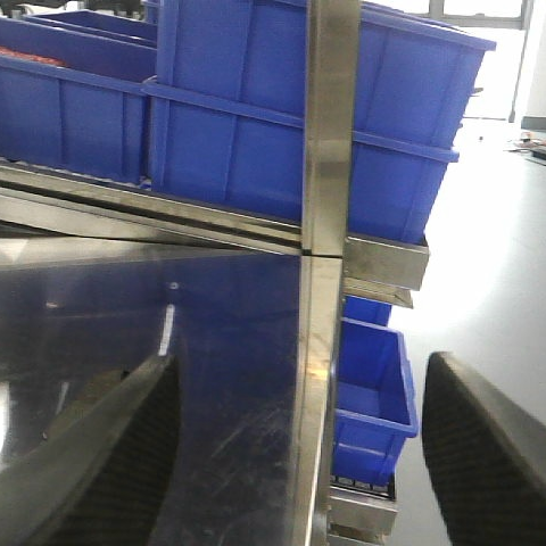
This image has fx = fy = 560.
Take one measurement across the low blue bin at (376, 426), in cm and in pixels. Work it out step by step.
Actual size ≈ 37.6 cm
Edges: (373, 483), (382, 327)
Size in the image = √((382 - 373)² + (483 - 327)²) = 156 px
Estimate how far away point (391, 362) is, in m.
1.369
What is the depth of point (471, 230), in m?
3.018
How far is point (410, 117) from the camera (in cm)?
81.4
